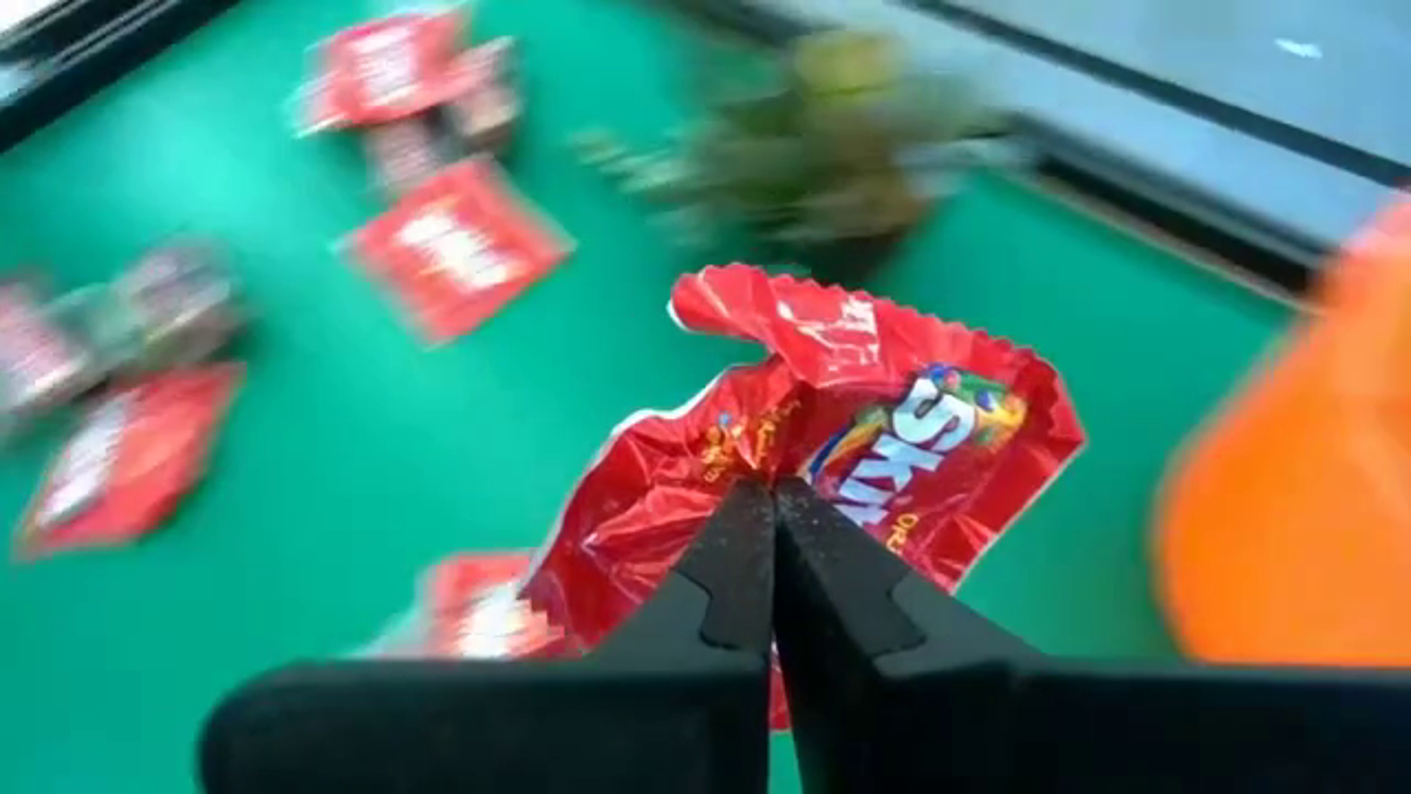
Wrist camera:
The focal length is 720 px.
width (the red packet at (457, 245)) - 7.9 centimeters
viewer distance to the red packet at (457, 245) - 35.5 centimeters
